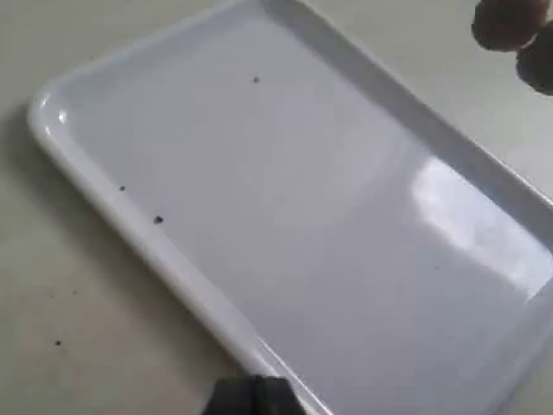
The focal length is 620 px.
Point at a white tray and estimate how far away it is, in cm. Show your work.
Location: (363, 257)
Endpoints: (149, 39), (509, 392)
Span in the image = √((509 − 149)² + (392 − 39)²) = 504 px
Physical span ≈ 26.3 cm
Distance from the camera = focal length × physical span ÷ span in the image = 620 × 26.3 ÷ 504 = 32.4 cm
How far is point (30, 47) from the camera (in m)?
0.34
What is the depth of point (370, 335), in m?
0.29
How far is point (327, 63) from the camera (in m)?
0.38
